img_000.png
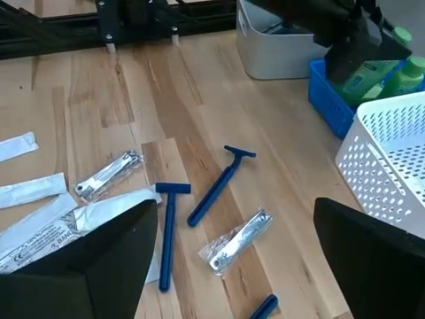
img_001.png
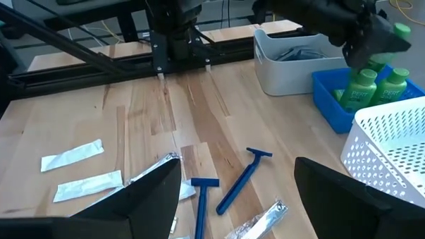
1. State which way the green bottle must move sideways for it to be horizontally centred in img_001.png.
Left.
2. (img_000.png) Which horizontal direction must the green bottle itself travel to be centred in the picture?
Left.
